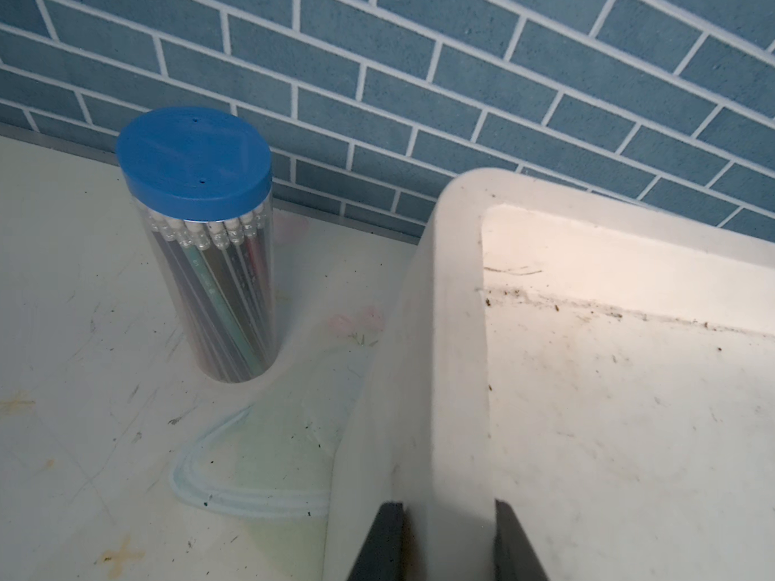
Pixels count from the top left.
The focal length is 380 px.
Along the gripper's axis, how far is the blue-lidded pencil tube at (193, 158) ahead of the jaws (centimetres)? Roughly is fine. 14 centimetres
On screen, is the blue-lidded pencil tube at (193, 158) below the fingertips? no
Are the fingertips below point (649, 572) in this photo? no
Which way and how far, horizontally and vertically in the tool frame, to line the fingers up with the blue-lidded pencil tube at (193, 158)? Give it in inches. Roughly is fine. left 5 inches; up 2 inches
